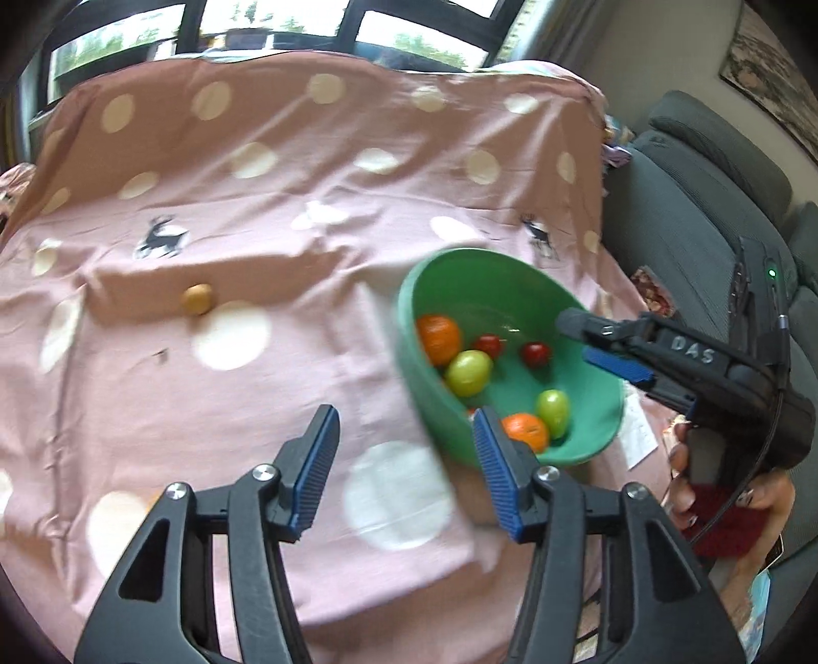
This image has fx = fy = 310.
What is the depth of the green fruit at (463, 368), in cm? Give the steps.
Real size ≈ 3.3 cm
Edge pixels: (452, 359), (485, 385)
Size in pixels = √((485 − 452)² + (385 − 359)²) = 42 px
Depth = focal length × real size ÷ size in pixels = 310 × 3.3 ÷ 42 = 24.4 cm
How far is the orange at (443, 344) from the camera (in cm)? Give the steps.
Real size ≈ 4.0 cm
Edge pixels: (430, 315), (451, 360)
Size in pixels = √((451 − 430)² + (360 − 315)²) = 50 px
Depth = focal length × real size ÷ size in pixels = 310 × 4.0 ÷ 50 = 24.8 cm
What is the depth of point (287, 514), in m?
0.07
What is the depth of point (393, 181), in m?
0.45
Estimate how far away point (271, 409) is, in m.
0.20
